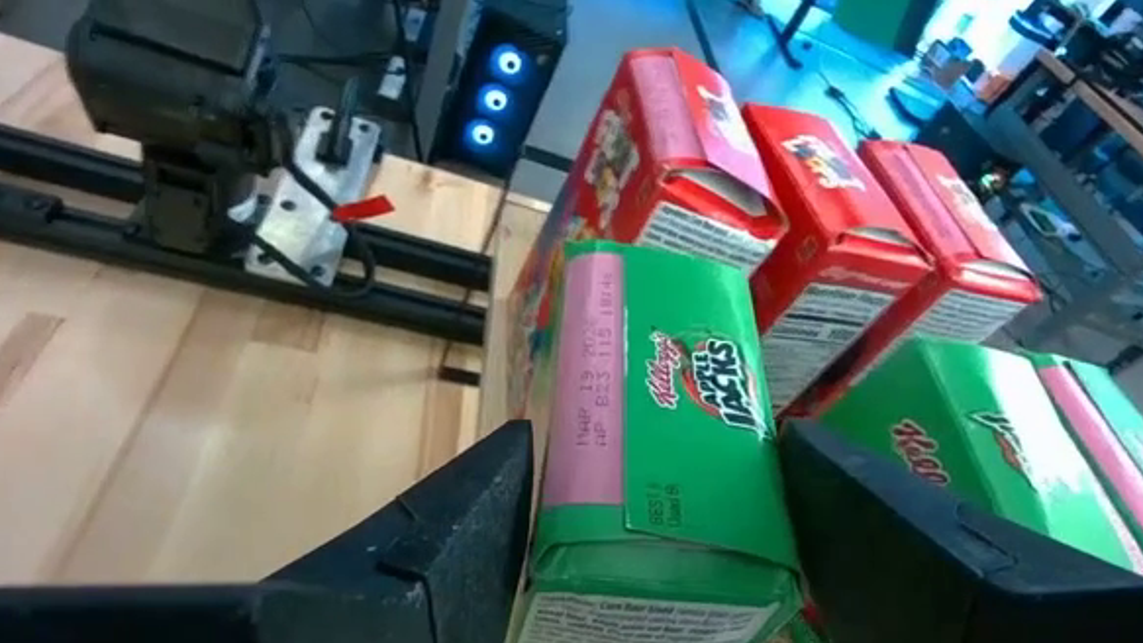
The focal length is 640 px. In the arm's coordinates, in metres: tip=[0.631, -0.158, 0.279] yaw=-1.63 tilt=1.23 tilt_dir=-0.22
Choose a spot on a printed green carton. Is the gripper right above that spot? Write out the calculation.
Printed green carton: at (661, 594)
Going straight down, the gripper lands at: (671, 451)
Offset right in the picture: about -0.003 m
Offset up in the picture: about -0.026 m
Picture right, in the arm's axes = (cos(yaw), sin(yaw)) = (cos(-1.63), sin(-1.63)) = (-0.059, -0.998)
Picture up, in the arm's axes = (-sin(yaw), cos(yaw)) = (0.998, -0.059)
Move = offset right * picture right + offset up * picture up = -0.003 * (-0.059, -0.998) + (-0.026) * (0.998, -0.059) = (-0.026, 0.005) m
Goal = tip + move = (0.631, -0.158) + (-0.026, 0.005) = (0.605, -0.153) m
Distance to move = sqrt((-0.026)^2 + 0.005^2) = 0.026 m
Lined up (within 0.02 m)? 0.026 >= 0.02, so no
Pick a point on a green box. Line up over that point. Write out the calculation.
Green box: at (949, 408)
Going straight down, the gripper lands at: (671, 451)
Offset right in the picture: about 0.072 m
Offset up in the picture: about 0.030 m
Picture right, in the arm's axes = (cos(yaw), sin(yaw)) = (cos(-1.63), sin(-1.63)) = (-0.059, -0.998)
Picture up, in the arm's axes = (-sin(yaw), cos(yaw)) = (0.998, -0.059)
Move = offset right * picture right + offset up * picture up = 0.072 * (-0.059, -0.998) + 0.030 * (0.998, -0.059) = (0.026, -0.074) m
Goal = tip + move = (0.631, -0.158) + (0.026, -0.074) = (0.657, -0.232) m
Distance to move = sqrt(0.026^2 + (-0.074)^2) = 0.078 m
Lined up before the move (within 0.02 m)? 0.078 >= 0.02, so no
